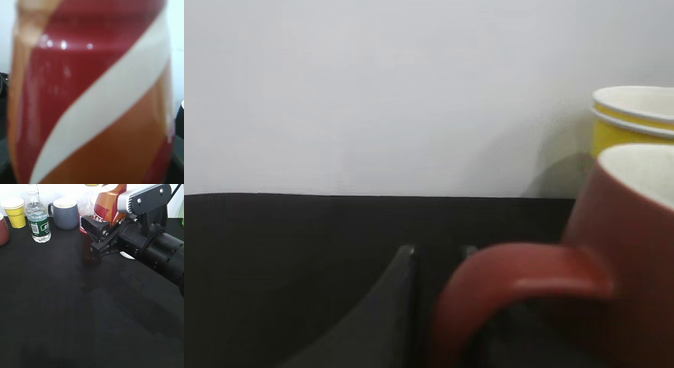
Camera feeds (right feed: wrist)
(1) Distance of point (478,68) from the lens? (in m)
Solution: 0.233
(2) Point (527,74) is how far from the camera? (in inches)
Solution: 9.2
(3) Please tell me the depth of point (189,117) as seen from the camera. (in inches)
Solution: 9.8
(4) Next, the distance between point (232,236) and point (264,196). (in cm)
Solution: 4.5
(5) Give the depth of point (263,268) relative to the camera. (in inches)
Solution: 7.8
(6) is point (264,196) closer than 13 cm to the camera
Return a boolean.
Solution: False
